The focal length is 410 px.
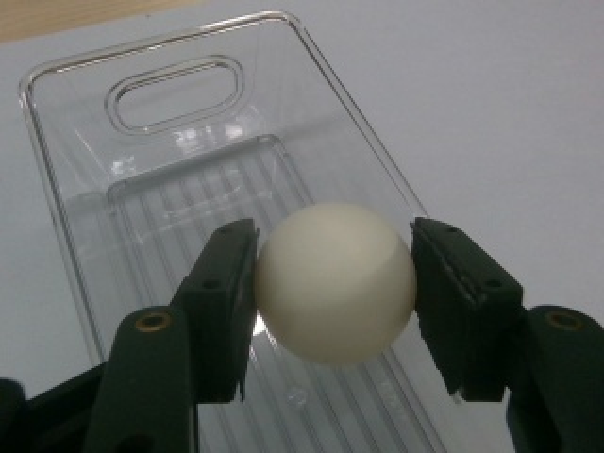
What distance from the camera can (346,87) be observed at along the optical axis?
0.784ft

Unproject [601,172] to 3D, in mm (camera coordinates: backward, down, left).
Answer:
(-234, -31, -170)

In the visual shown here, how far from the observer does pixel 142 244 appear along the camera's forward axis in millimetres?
187

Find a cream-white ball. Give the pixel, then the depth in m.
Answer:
[336,284], 0.083 m

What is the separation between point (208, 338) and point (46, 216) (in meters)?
0.15

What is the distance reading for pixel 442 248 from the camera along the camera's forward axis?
0.09 meters

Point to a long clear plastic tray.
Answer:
(178, 180)

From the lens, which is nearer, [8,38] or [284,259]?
[284,259]

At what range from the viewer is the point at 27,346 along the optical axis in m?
0.17

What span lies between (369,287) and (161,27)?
22.6 centimetres

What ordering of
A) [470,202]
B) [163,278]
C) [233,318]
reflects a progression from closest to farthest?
1. [233,318]
2. [163,278]
3. [470,202]

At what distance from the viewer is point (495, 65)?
10.21 inches

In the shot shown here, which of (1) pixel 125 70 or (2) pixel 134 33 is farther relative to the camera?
(2) pixel 134 33

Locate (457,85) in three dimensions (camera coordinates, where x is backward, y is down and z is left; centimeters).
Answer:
(-24.9, -8.5, -9.4)

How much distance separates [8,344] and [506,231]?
23.6 cm

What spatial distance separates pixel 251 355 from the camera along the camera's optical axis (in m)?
0.17

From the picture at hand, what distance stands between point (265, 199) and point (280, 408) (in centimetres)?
9.6

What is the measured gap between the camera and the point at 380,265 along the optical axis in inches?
3.44

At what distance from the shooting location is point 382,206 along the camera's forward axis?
21.0 cm
